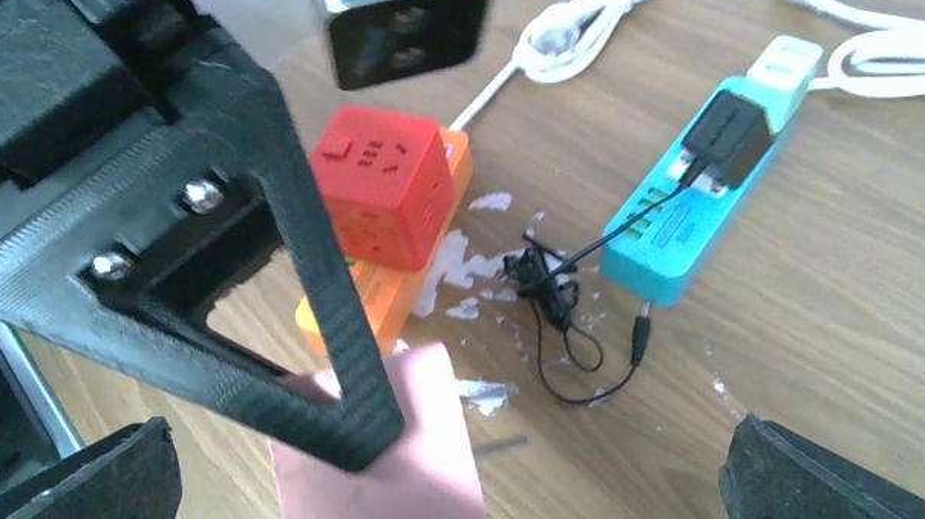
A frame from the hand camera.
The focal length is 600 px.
**Question:** In a mirrored copy of this image, which would be further left, the teal power strip @ (656, 257) or the orange power strip @ (388, 288)?
(1) the orange power strip
(2) the teal power strip
**Answer:** 2

**Question:** Should a gripper that must stay clear of the teal power strip @ (656, 257) avoid moving right from the pink charger block @ (421, 493), as seen by the camera?
(1) yes
(2) no
**Answer:** 1

**Question:** If this image were rotated 180 degrees, on which side of the plug @ (728, 141) would the orange power strip @ (388, 288) be, left or right?
(1) left
(2) right
**Answer:** 2

**Question:** Which direction should the plug @ (728, 141) be pushed, away from the camera or toward the camera, so it ends up the same distance from the lens as the pink charger block @ (421, 493)?
(1) away from the camera
(2) toward the camera
**Answer:** 2

**Question:** Which sideways error, right or left from the camera's view, does the plug @ (728, 141) have when the gripper is the reference?
(1) left
(2) right
**Answer:** 2

